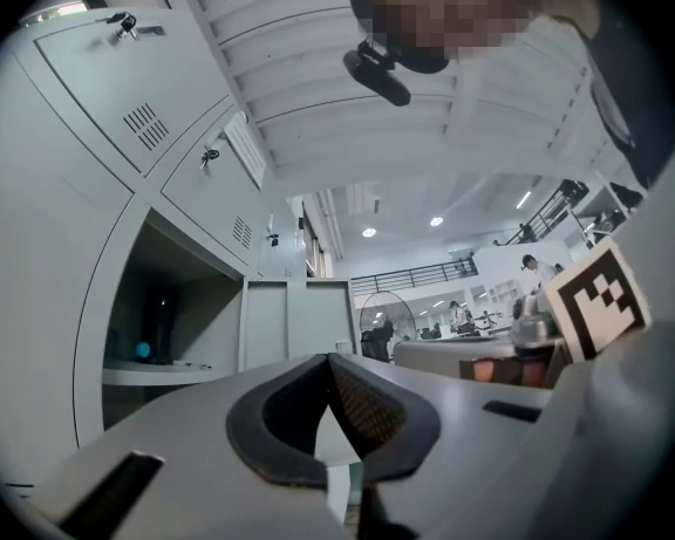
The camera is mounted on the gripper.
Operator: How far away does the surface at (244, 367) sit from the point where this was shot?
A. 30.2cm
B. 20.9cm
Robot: A. 30.2cm
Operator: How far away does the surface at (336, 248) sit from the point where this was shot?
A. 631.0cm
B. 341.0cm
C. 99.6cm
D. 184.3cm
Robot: A. 631.0cm
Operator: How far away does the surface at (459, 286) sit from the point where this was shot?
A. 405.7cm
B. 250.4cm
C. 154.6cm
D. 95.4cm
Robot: A. 405.7cm
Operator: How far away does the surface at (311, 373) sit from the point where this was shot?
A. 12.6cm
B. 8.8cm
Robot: B. 8.8cm
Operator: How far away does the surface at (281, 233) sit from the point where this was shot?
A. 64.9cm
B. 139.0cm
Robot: A. 64.9cm
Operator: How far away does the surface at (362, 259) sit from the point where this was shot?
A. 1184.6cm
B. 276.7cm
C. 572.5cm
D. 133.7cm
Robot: C. 572.5cm
